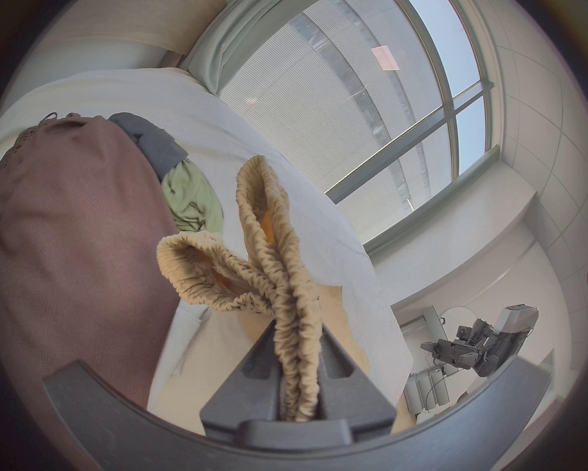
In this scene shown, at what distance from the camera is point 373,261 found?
204.9 centimetres

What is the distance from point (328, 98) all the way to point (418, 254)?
196.5 centimetres

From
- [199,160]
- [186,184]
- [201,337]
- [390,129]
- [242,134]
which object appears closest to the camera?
[201,337]

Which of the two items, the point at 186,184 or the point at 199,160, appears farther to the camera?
the point at 199,160

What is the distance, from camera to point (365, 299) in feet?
2.078

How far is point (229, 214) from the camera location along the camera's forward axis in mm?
295

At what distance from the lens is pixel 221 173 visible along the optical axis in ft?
1.117

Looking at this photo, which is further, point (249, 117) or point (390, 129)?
point (390, 129)

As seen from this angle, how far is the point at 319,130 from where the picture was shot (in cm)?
112.2

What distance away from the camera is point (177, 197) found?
186mm

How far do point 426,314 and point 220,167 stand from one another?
105.27 inches

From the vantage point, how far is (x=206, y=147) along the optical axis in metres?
0.339

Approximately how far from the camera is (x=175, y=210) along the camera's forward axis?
0.593ft

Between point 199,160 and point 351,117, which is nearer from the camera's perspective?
point 199,160

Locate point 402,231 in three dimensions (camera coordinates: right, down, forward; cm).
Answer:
(141.6, -6.1, 183.1)

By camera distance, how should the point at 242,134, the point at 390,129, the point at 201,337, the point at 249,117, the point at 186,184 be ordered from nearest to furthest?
the point at 201,337
the point at 186,184
the point at 242,134
the point at 249,117
the point at 390,129

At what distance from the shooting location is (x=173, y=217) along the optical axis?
18.0 centimetres

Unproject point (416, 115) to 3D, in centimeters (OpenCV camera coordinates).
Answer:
(114.9, -113.3, 102.7)

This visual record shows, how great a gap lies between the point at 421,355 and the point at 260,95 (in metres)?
3.452

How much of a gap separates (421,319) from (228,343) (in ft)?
8.634

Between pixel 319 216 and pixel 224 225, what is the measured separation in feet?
1.889

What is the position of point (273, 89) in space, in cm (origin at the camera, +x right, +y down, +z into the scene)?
(-14.0, -100.7, 85.2)

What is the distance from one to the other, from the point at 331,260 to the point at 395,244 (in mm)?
1826
